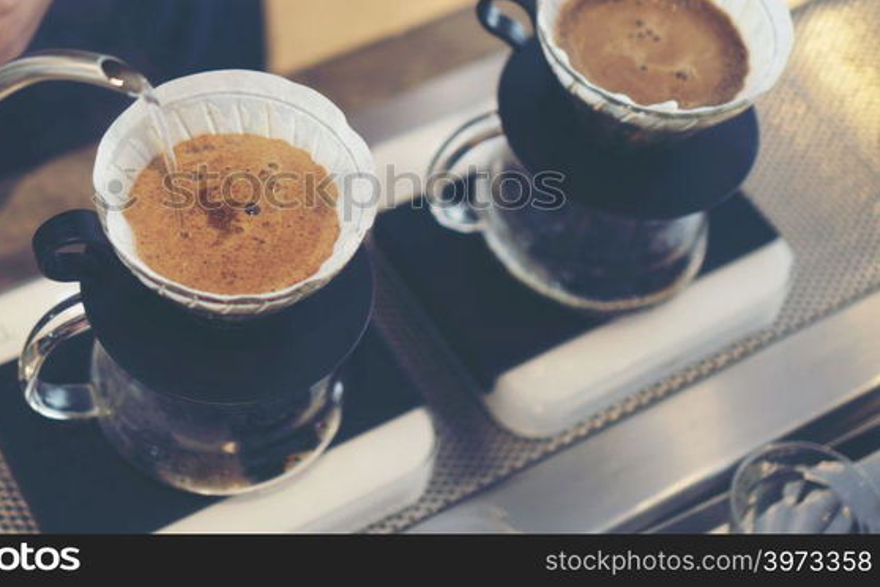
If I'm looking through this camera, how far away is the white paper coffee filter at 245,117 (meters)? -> It's about 0.727m away.
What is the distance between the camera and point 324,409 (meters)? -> Around 0.791m.
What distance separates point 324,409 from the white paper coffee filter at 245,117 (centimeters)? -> Around 14.9cm, point to point.
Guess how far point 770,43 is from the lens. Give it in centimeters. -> 75.8cm from the camera.
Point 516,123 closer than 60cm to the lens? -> No.
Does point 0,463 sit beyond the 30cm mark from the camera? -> Yes.
